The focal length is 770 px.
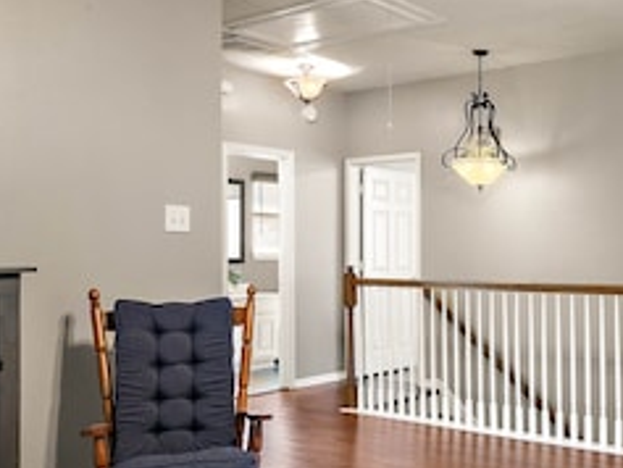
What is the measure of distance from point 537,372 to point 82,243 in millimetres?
3696

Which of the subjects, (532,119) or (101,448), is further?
(532,119)

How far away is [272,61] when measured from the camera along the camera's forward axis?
20.4 ft

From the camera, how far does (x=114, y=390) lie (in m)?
3.25

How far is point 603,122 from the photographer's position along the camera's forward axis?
5627mm

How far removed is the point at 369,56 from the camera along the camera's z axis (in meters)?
6.00

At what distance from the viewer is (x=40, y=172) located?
3.40 m

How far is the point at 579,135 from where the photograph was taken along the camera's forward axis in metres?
5.78

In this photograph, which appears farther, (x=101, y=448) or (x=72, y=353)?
(x=72, y=353)

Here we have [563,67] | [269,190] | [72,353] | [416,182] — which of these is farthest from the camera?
[269,190]

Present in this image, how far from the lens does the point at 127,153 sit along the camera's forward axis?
3635 mm

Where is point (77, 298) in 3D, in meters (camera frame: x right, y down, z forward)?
(-0.90, 0.27, 3.50)

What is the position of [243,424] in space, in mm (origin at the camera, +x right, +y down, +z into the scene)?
(-248, 786, 3328)

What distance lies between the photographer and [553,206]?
597 centimetres

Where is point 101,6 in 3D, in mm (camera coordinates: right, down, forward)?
(-819, -946, 3566)

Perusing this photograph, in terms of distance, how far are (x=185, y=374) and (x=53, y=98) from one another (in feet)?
3.98

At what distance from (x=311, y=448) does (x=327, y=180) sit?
10.1 ft

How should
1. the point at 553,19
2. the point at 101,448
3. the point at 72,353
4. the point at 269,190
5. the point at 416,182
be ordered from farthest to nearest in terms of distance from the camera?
the point at 269,190 > the point at 416,182 > the point at 553,19 > the point at 72,353 > the point at 101,448

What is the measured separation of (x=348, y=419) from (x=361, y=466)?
4.04 feet

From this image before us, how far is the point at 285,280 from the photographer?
274 inches

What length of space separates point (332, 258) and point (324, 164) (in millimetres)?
872

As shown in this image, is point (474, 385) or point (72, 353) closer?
point (72, 353)

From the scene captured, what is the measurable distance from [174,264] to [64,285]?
0.49m
